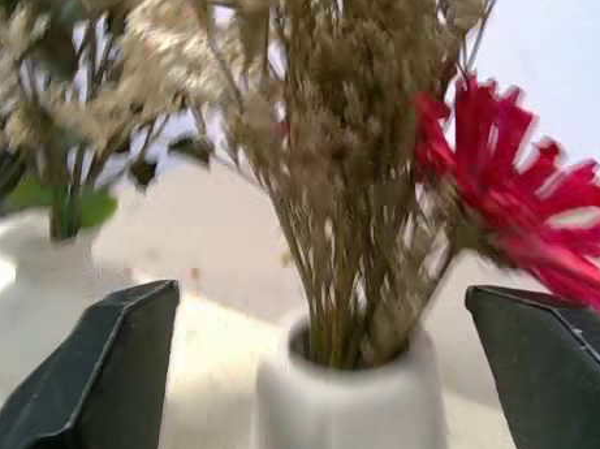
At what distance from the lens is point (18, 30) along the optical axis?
159 mm

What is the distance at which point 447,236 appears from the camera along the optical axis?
107 millimetres

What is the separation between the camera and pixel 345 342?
0.120 metres

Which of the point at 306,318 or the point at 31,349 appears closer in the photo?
the point at 306,318

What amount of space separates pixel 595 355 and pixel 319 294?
6.1cm

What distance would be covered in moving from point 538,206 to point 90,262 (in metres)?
0.192

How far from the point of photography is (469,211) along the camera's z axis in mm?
103

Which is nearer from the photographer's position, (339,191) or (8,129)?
(339,191)

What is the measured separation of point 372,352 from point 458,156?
4.9cm

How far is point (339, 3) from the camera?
0.329ft

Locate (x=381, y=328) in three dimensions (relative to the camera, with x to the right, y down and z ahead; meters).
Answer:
(0.019, 0.024, 0.117)

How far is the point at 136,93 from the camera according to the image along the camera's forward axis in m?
0.172

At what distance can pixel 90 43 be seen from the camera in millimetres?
169

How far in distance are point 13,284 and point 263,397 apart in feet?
0.504

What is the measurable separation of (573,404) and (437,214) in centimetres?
4.5

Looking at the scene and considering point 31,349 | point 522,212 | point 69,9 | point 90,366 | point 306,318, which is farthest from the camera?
point 31,349

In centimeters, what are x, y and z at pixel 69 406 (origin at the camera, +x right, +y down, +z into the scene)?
(-2.7, 2.2, 5.9)

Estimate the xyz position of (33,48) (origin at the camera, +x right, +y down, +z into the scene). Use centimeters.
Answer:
(-8.6, -5.7, 16.4)

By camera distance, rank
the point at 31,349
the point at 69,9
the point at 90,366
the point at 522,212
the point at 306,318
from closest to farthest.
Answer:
the point at 90,366 → the point at 522,212 → the point at 306,318 → the point at 69,9 → the point at 31,349

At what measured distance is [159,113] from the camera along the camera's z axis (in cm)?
17.9

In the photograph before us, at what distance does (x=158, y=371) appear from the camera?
0.088m

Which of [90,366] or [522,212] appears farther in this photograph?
[522,212]
